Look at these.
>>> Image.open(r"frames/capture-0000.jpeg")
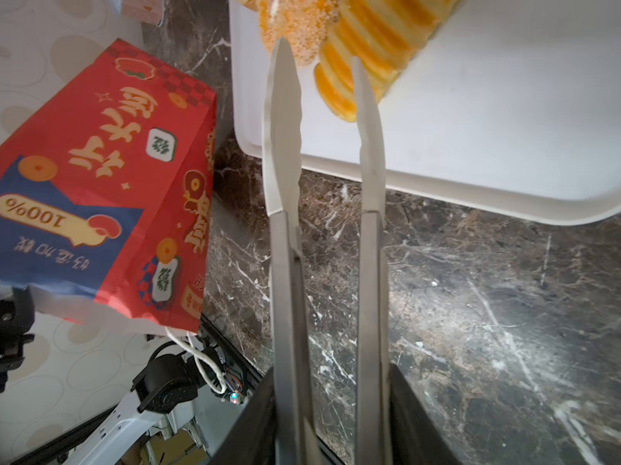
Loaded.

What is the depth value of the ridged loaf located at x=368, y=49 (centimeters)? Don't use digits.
seventeen centimetres

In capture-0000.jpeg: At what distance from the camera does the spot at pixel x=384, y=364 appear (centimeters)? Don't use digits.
seven centimetres

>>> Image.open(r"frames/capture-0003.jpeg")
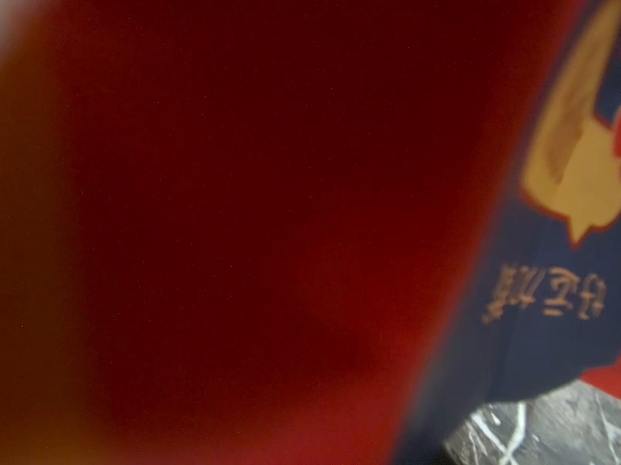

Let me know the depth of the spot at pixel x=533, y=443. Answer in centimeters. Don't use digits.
thirteen centimetres

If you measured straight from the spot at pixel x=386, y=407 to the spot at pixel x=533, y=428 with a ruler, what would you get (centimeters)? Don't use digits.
thirteen centimetres

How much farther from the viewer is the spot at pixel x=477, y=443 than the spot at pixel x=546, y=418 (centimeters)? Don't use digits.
three centimetres

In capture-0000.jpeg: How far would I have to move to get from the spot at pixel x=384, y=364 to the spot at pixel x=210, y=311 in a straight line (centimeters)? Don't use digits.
sixty-two centimetres

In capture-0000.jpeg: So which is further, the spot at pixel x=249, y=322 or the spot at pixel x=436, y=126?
the spot at pixel x=249, y=322

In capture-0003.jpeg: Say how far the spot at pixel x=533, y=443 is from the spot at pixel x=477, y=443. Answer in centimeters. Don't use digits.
three centimetres

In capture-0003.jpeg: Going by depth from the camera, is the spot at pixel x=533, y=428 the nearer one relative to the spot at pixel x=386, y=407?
nope

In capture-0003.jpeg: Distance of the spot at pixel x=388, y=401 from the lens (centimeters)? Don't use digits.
seven centimetres

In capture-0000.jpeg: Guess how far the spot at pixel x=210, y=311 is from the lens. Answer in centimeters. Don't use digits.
sixty-three centimetres

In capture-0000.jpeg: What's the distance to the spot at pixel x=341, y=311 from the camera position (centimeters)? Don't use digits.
twenty-nine centimetres

